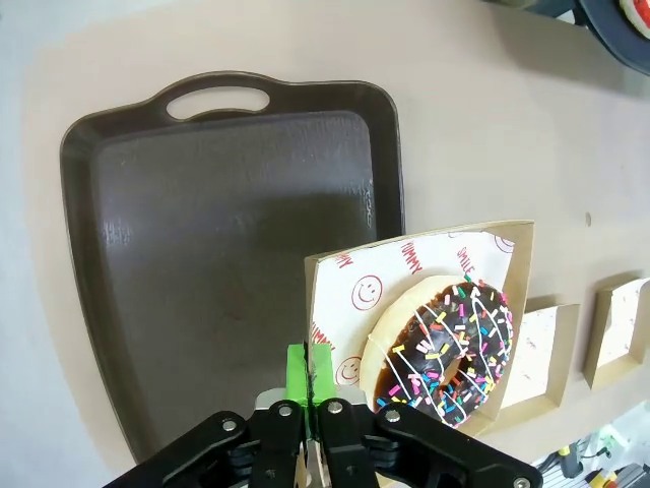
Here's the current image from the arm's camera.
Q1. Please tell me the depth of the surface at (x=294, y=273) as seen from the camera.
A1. That's 0.323 m.

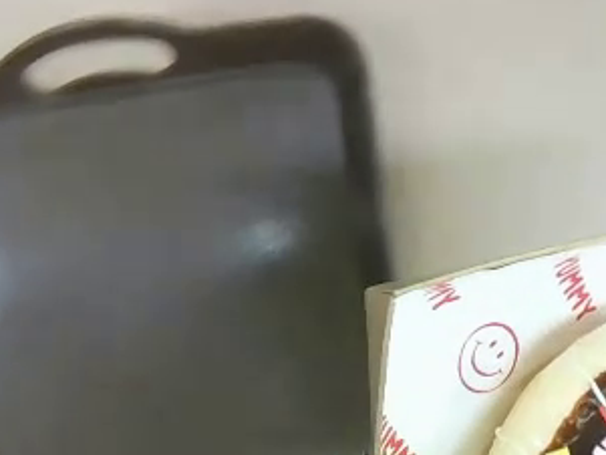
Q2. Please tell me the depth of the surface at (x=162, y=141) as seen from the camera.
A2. That's 0.397 m.

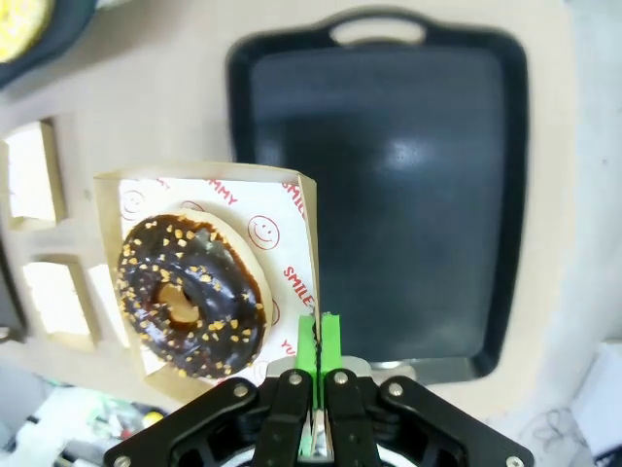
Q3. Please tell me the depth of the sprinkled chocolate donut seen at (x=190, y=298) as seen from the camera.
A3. That's 0.141 m.

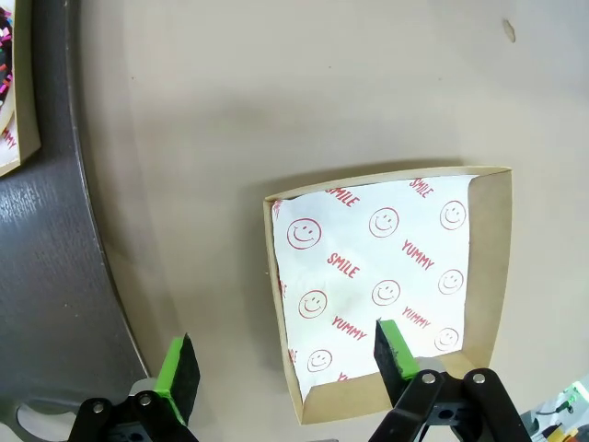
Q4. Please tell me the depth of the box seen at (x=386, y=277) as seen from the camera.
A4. That's 0.191 m.

